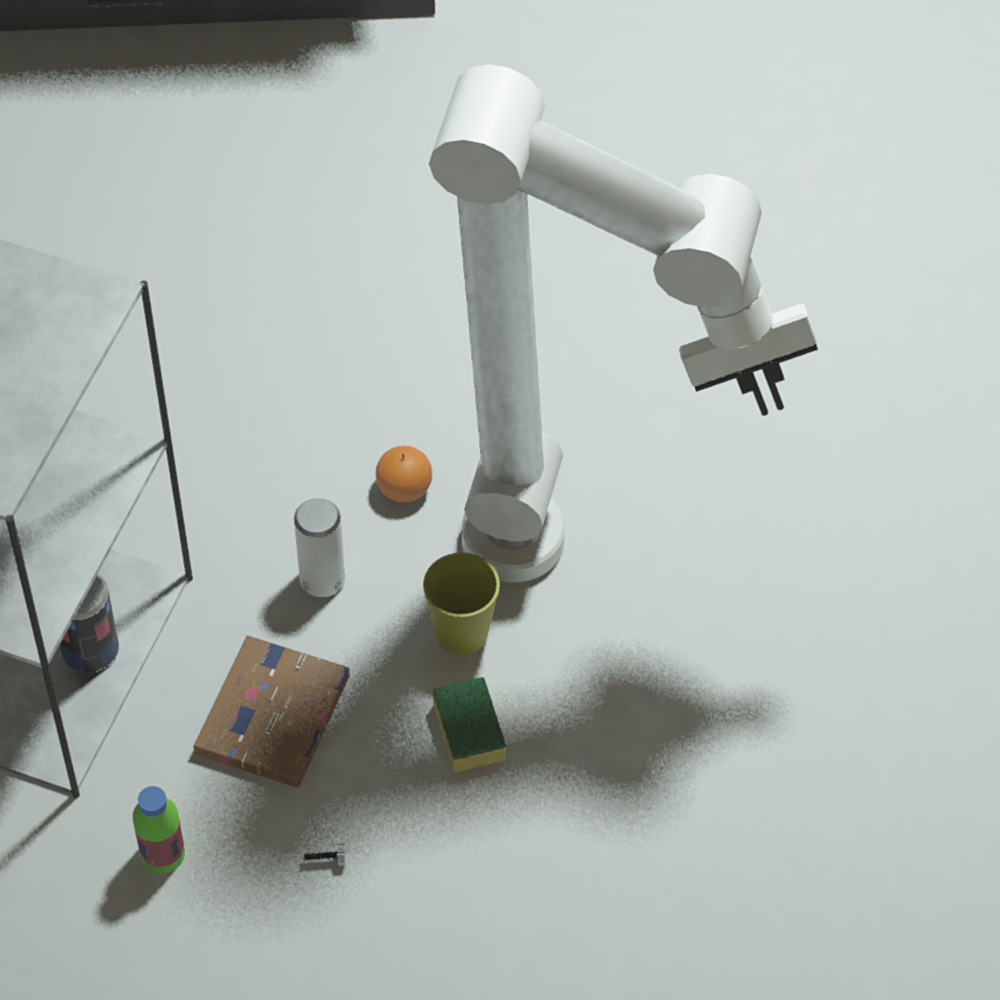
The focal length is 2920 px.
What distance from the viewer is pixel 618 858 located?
125.44 inches

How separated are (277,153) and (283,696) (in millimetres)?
823

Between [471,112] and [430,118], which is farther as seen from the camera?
[430,118]

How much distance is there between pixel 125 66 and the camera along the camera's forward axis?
3.841 m

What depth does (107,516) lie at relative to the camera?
3102mm

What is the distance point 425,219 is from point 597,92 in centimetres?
31.0

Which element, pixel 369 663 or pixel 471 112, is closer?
pixel 471 112

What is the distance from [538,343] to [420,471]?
0.902 ft

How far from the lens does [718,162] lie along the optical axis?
12.308ft

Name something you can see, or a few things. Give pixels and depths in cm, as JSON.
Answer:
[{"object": "bottle", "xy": [158, 831], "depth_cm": 310.0}, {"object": "sponge", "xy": [469, 724], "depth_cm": 324.0}]

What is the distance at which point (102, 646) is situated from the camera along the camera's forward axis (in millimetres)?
3270

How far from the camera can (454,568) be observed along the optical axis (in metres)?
3.303

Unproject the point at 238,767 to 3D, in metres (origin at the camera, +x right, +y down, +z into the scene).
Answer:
(-0.291, 0.297, 3.244)

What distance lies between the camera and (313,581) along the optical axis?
3344 mm

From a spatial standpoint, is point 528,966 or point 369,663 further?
point 369,663

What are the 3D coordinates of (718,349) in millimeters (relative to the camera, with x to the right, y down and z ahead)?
(226, -156, 3024)

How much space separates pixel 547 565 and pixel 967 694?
1.646 ft

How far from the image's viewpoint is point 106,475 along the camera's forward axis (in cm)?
313.2
